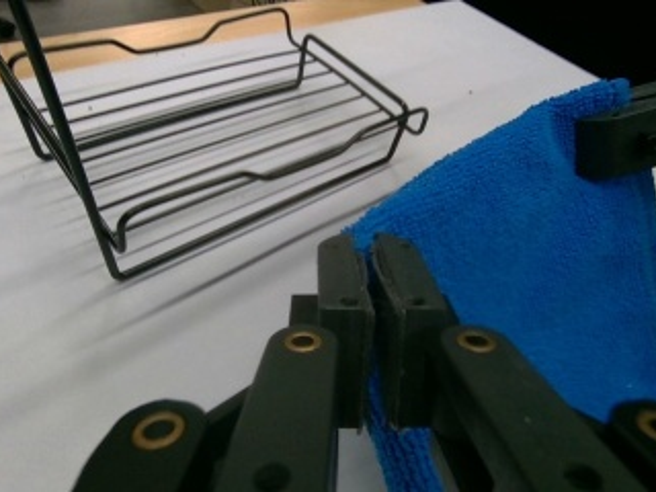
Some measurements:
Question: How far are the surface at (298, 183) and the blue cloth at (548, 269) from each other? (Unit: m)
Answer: 0.165 metres

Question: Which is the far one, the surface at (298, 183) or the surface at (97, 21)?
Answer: the surface at (97, 21)

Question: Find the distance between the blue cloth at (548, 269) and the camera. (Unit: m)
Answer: 0.166 metres

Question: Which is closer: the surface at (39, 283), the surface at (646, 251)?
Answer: the surface at (646, 251)

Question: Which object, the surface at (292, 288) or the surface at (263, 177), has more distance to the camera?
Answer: the surface at (263, 177)

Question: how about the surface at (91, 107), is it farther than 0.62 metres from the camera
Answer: no

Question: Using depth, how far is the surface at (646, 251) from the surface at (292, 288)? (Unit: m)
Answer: 0.156 metres

